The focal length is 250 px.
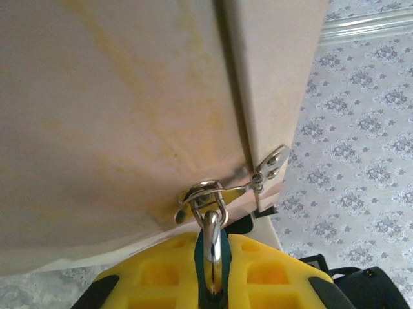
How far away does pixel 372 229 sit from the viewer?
1.802 ft

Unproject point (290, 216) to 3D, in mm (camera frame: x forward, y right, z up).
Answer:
(584, 186, -143)

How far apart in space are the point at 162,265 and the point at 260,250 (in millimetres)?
29

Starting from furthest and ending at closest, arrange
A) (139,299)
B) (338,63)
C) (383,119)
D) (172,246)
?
1. (338,63)
2. (383,119)
3. (172,246)
4. (139,299)

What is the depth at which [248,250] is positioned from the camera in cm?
7.8

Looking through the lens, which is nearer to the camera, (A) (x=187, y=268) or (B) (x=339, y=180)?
(A) (x=187, y=268)

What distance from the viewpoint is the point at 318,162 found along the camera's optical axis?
23.41 inches

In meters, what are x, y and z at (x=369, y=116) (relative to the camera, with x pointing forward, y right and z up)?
(0.594, 0.377, 0.090)

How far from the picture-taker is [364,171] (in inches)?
22.59

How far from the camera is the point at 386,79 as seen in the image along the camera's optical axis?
60.2 cm

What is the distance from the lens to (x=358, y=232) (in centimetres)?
55.3

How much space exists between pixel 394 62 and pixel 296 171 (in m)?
0.358

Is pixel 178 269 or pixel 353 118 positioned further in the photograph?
pixel 353 118

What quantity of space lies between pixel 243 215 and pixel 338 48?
24.79 inches

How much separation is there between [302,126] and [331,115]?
0.072 m

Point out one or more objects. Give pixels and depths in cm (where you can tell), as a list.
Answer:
- hinge plate [273, 161]
- pale wooden box [122, 97]
- teal padlock [202, 256]: 7.1 cm

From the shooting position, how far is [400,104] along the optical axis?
586 mm

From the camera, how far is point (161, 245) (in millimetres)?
80
